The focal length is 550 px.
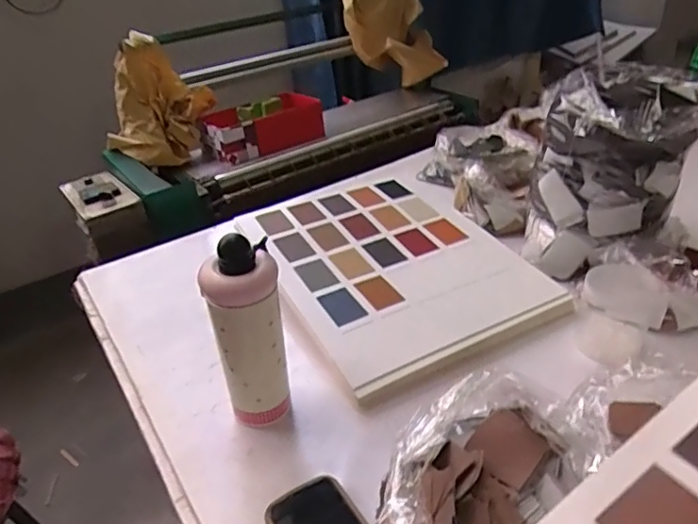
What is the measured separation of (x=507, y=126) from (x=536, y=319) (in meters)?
0.61

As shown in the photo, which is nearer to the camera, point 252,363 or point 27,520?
point 252,363

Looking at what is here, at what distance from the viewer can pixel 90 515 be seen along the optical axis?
144.8 cm

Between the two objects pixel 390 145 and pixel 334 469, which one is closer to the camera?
pixel 334 469

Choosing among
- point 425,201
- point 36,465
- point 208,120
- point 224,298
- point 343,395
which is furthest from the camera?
point 36,465

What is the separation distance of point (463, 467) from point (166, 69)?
3.607ft

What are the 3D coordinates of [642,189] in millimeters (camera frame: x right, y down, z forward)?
(400, -98, 751)

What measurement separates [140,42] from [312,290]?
0.77 m

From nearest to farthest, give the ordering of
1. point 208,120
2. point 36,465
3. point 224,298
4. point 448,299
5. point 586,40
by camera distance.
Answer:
point 224,298 < point 448,299 < point 208,120 < point 36,465 < point 586,40

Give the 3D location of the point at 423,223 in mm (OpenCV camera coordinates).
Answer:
(127, -64, 931)

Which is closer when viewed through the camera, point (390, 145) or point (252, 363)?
point (252, 363)

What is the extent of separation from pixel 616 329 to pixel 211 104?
3.325ft

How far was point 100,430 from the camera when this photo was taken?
1638 millimetres

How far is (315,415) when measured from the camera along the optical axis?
67.3cm

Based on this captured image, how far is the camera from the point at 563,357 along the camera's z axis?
71.2 centimetres

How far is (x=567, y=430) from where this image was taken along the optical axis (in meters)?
0.51

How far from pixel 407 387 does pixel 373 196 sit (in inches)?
16.62

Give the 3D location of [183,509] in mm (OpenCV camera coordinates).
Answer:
(-175, 261, 582)

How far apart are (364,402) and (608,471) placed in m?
0.37

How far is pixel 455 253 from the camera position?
0.86 m

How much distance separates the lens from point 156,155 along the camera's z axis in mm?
1266

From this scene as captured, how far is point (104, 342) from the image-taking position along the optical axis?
80.1 centimetres

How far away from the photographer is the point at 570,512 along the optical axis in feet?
1.02
